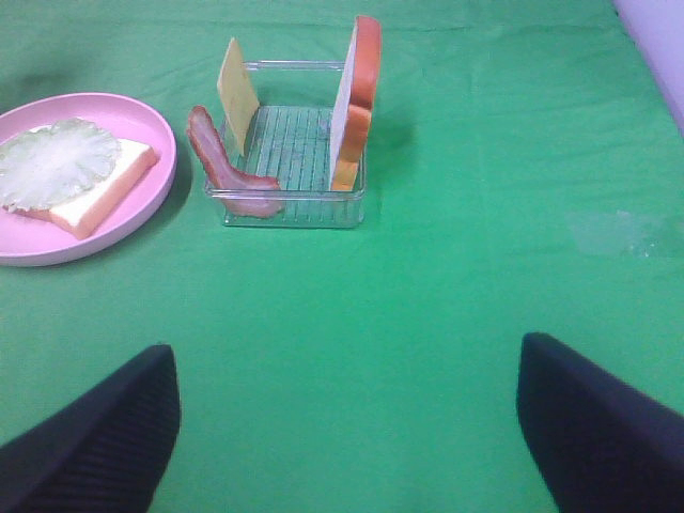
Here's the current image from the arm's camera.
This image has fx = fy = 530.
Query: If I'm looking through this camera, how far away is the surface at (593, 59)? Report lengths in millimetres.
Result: 622 millimetres
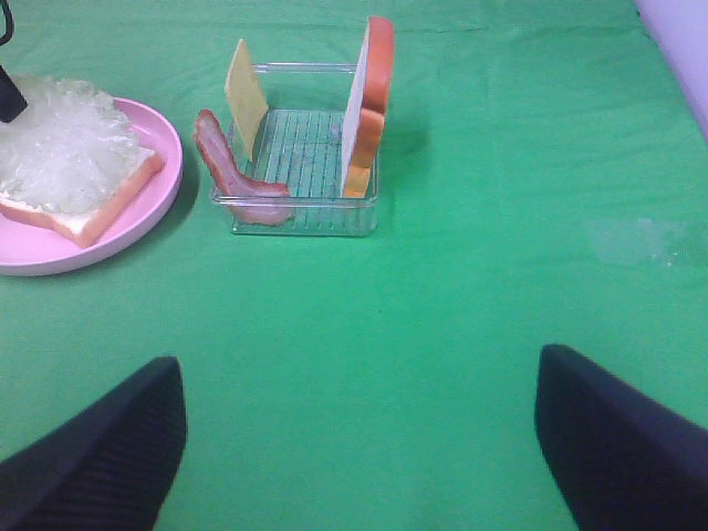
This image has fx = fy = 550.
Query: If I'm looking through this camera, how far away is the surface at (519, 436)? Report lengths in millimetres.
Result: 354 millimetres
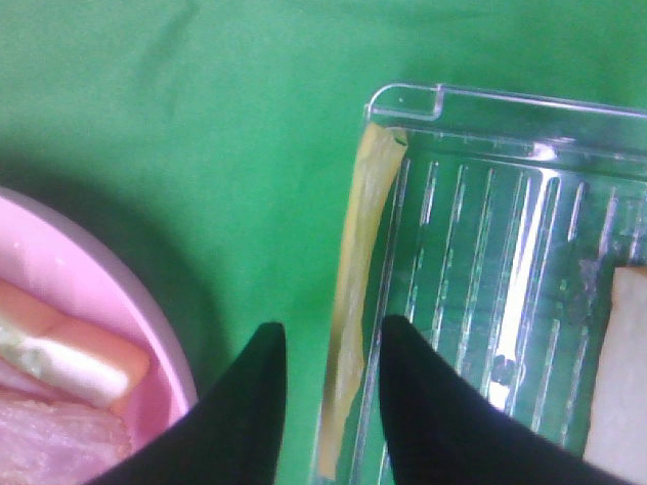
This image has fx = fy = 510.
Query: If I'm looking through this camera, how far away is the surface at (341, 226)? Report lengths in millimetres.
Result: 201 millimetres
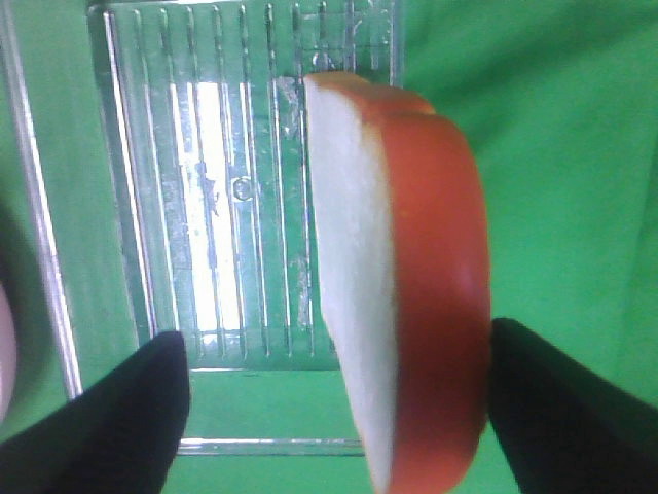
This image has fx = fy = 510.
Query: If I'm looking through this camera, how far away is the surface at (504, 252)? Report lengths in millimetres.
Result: 243 millimetres
